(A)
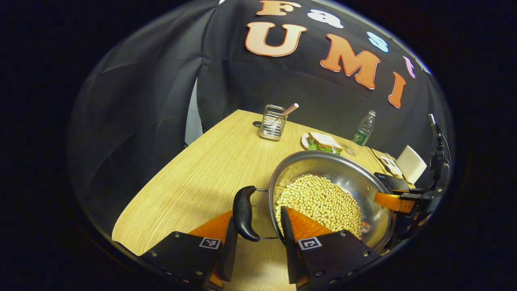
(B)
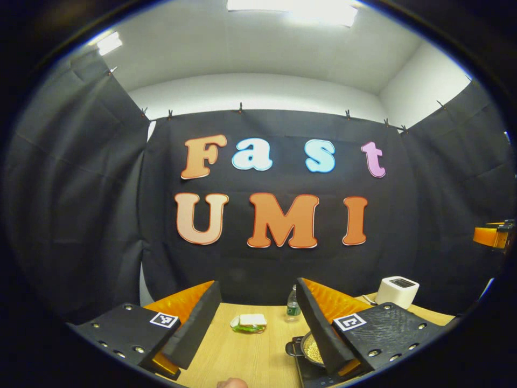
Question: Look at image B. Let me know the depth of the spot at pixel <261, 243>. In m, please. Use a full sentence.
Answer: The spot at pixel <261, 243> appears at a camera distance of 0.849 meters.

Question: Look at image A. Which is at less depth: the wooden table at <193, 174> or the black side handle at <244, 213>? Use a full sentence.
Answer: From the camera's viewpoint, the closer of the wooden table at <193, 174> and the black side handle at <244, 213> is the black side handle.

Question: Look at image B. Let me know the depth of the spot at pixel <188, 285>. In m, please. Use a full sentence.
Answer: The z-distance from the camera to the spot at pixel <188, 285> is 0.830 meters.

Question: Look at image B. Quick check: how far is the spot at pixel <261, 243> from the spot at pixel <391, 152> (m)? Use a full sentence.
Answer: The spot at pixel <261, 243> and the spot at pixel <391, 152> sit about 1.059 meters from each other.

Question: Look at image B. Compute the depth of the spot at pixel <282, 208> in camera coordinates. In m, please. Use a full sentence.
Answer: Along the camera's viewing axis, the spot at pixel <282, 208> is 0.868 meters out.

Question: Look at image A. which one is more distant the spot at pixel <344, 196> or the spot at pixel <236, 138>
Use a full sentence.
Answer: Between the spot at pixel <344, 196> and the spot at pixel <236, 138>, the greater distance from the camera belongs to the spot at pixel <236, 138>.

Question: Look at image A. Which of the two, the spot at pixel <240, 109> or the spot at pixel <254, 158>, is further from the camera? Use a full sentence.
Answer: When the spot at pixel <240, 109> and the spot at pixel <254, 158> are compared by camera distance, the farther is the spot at pixel <240, 109>.

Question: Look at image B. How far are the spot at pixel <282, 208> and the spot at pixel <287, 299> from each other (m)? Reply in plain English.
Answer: Straight-line distance, the spot at pixel <282, 208> to the spot at pixel <287, 299>: 0.586 meters.

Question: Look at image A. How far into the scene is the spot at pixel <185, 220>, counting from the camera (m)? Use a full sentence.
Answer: As far as I can tell, the spot at pixel <185, 220> is 0.137 meters from the camera.

